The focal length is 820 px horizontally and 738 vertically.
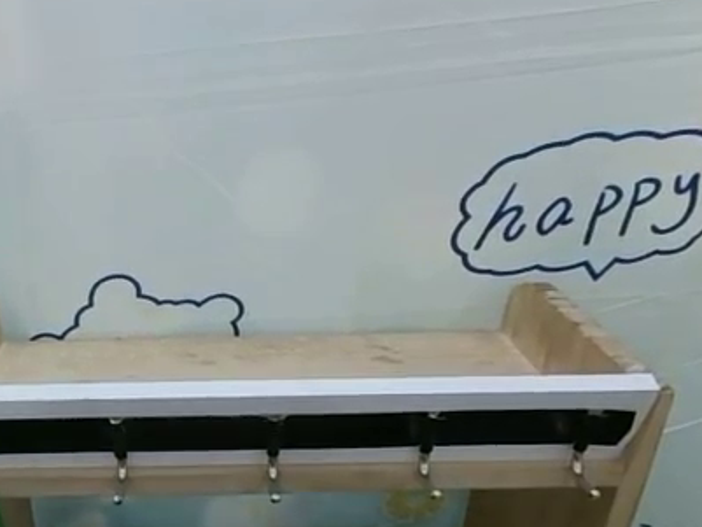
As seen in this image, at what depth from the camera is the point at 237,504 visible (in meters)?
0.705

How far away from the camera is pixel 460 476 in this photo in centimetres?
44.5

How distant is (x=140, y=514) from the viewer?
0.688 metres

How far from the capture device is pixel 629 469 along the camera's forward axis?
46.5 cm

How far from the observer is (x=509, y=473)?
45.4 centimetres

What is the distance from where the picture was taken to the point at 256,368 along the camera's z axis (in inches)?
22.03

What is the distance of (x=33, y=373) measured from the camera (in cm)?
51.0

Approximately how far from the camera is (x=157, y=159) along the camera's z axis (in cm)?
55.8

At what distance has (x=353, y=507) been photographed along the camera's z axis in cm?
71.2
